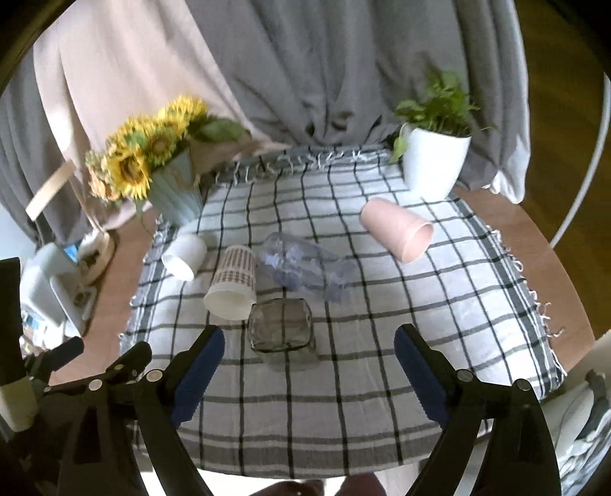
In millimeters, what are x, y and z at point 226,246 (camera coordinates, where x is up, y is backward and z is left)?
(30, -427, 157)

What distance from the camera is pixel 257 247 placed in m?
0.415

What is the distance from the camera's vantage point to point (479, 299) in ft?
0.948

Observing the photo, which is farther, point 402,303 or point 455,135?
point 455,135

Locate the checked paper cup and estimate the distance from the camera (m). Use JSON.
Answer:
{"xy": [232, 283], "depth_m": 0.286}

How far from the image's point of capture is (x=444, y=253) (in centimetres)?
35.1

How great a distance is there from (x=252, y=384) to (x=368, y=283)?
0.215 metres

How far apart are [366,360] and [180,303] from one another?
305mm

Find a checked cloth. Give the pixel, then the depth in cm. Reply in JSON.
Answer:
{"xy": [382, 382], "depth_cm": 24.8}

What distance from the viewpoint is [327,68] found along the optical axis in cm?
38.2

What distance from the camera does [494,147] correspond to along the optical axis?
0.344m

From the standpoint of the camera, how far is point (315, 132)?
50.9cm

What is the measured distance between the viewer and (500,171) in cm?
40.9

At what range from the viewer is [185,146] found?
0.389m

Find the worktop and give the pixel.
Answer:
[542, 244]

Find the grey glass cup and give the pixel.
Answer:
(282, 329)

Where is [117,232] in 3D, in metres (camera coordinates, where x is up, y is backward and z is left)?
(0.093, -0.550, 0.595)

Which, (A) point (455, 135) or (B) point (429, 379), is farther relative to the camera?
(A) point (455, 135)

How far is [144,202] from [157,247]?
0.161m

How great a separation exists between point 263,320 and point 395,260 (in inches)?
9.14

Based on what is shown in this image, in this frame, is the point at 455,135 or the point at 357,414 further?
the point at 455,135
